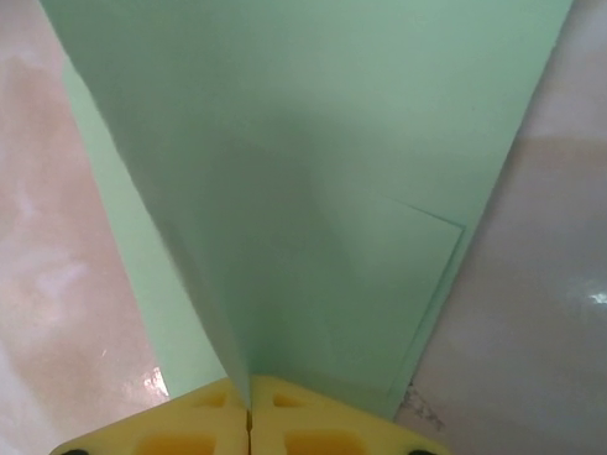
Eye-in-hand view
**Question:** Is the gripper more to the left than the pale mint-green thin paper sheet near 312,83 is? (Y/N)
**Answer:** Y

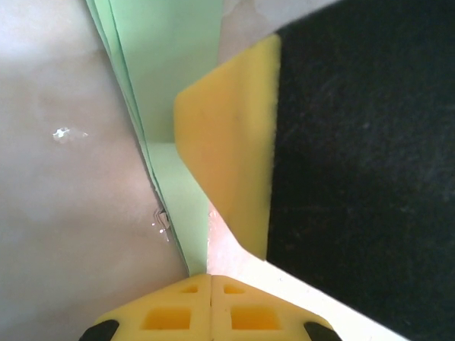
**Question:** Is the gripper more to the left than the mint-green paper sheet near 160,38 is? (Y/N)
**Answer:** N

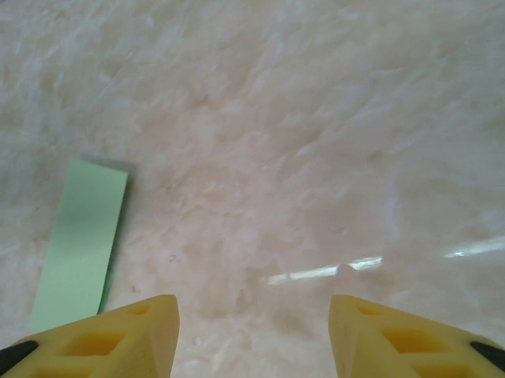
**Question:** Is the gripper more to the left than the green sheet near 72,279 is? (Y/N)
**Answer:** N

